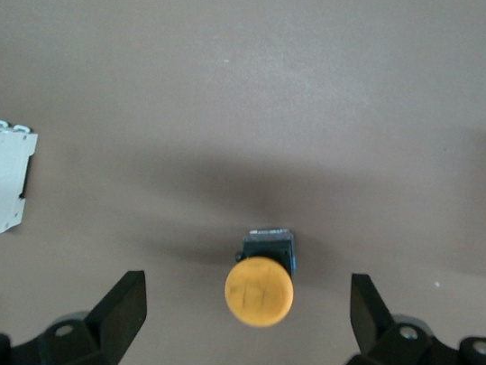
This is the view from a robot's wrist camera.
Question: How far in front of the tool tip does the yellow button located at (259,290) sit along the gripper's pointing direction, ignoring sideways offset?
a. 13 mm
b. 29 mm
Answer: b

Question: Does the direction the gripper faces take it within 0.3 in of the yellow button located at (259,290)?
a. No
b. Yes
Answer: a

